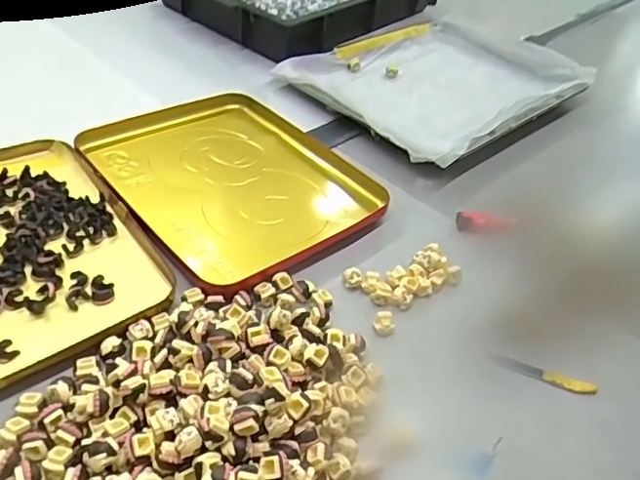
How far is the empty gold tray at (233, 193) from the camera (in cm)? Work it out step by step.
Opposite edges: (75, 139), (388, 205)
Physical size ≈ 30.3 cm
Apparent size = √((388 - 75)² + (205 - 139)²) = 320 px
Focal length ≈ 550 px
Depth = focal length · physical size / apparent size = 550 · 30.3 / 320 = 52.1 cm
